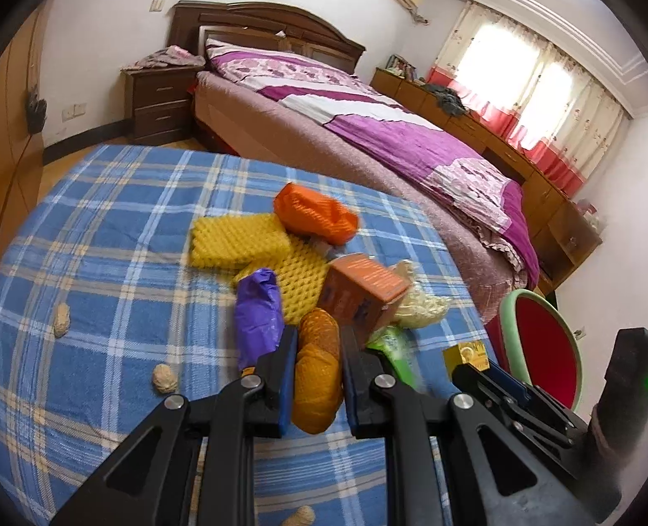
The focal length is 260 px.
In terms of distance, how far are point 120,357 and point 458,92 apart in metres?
3.691

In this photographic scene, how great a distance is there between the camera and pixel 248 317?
157 mm

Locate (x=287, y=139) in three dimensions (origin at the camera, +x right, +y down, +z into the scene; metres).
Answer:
(-0.136, -0.468, 0.885)

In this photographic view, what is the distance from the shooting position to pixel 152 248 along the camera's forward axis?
0.191m

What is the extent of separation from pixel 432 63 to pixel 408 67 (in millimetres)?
351

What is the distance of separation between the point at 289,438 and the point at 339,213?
18.5 centimetres

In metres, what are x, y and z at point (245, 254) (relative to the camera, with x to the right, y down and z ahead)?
(-0.062, -0.007, 0.197)

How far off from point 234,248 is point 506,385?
0.250 m

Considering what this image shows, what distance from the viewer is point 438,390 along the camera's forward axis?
195 millimetres

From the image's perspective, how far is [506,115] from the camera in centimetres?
210.6

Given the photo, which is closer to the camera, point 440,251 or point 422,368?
point 422,368

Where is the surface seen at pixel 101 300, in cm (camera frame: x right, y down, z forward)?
(-17.3, 2.8, 14.2)

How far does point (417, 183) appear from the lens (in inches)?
28.94

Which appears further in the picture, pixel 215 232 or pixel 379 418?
pixel 215 232

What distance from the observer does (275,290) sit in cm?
16.9

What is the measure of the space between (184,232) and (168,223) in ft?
0.073

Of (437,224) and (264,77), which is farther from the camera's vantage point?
(264,77)

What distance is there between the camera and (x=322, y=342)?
104mm

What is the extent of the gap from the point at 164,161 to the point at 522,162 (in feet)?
10.322

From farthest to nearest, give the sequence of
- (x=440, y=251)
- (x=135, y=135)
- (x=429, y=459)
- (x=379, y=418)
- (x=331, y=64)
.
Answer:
(x=331, y=64) → (x=135, y=135) → (x=440, y=251) → (x=379, y=418) → (x=429, y=459)

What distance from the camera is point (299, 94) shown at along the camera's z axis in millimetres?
1020

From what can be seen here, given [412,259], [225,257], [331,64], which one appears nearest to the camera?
[225,257]

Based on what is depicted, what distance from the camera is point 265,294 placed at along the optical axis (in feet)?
0.535
